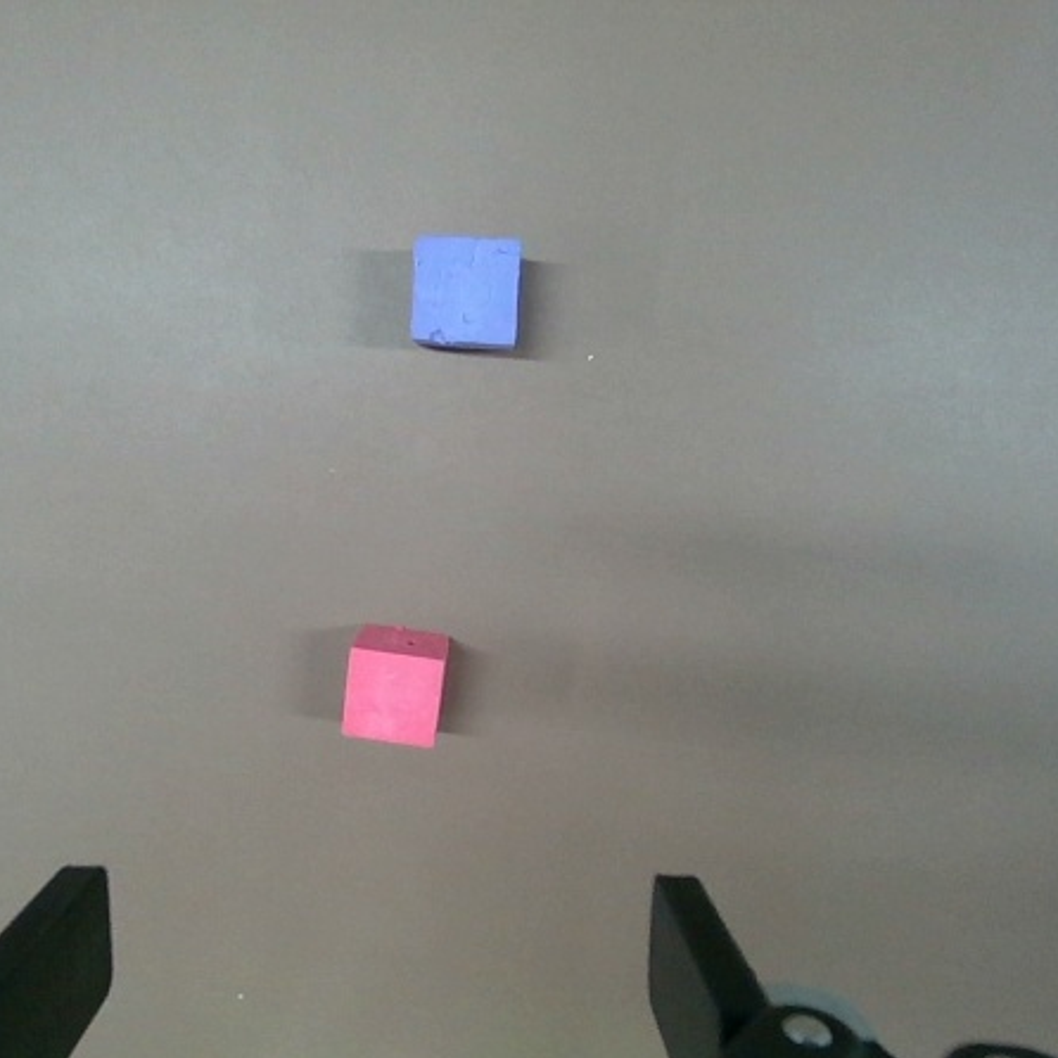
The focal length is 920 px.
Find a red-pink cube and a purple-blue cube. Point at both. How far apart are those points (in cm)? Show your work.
Red-pink cube: pixel (397, 665), depth ≈ 57.8 cm
Purple-blue cube: pixel (466, 290), depth ≈ 53.0 cm
Gap in the image plane ≈ 22.5 cm
Depth gap = 57.8 - 53.0 = 4.8 cm
Distance = sqrt(gap in the image plane^2 + depth gap^2) = sqrt(22.5^2 + 4.8^2) = 23.0 cm
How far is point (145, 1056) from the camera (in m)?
0.712
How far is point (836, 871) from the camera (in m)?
0.649
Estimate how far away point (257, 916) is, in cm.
68.2
